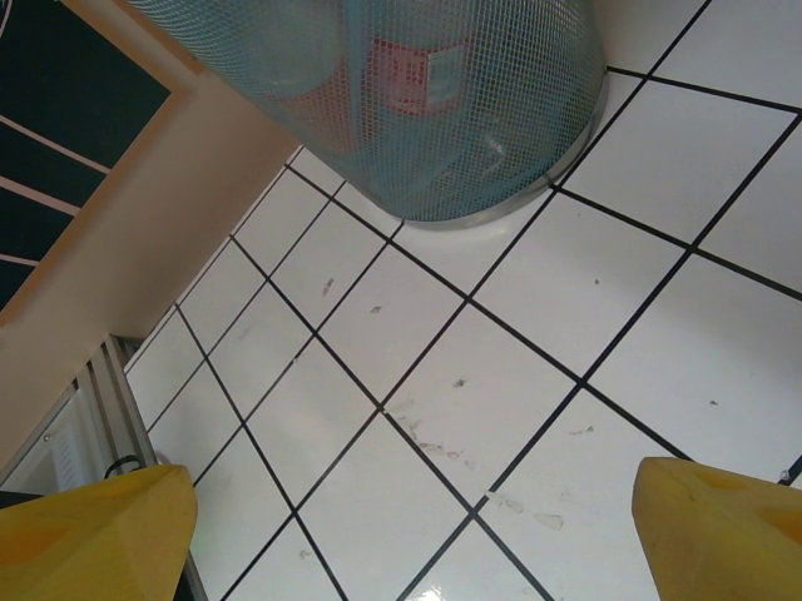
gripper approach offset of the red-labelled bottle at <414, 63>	21.2 cm
